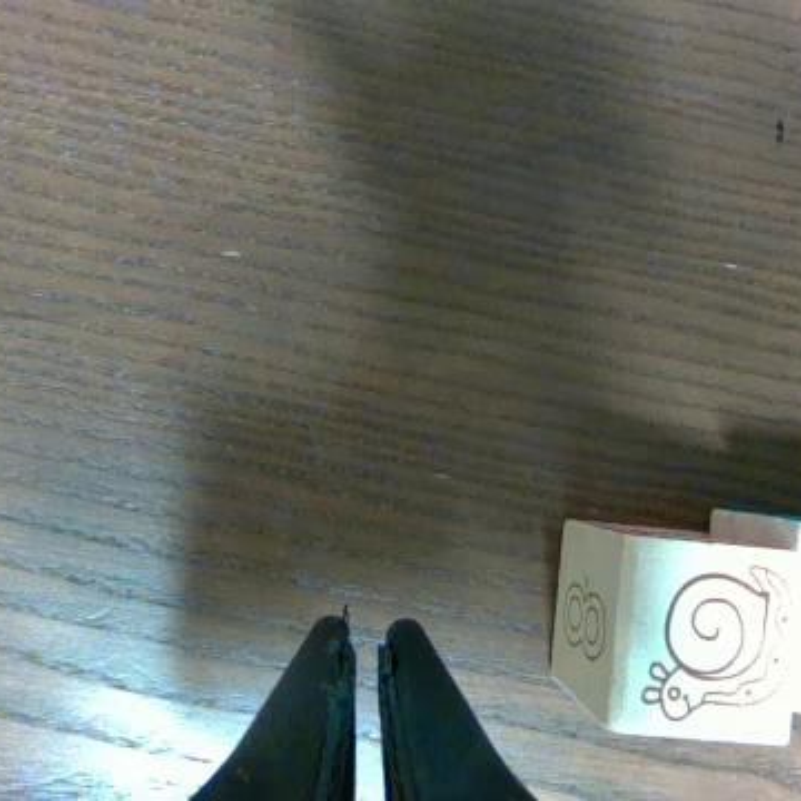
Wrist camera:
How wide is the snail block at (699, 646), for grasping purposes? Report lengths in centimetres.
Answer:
3.8 centimetres
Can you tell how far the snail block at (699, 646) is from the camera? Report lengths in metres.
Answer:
0.111 metres
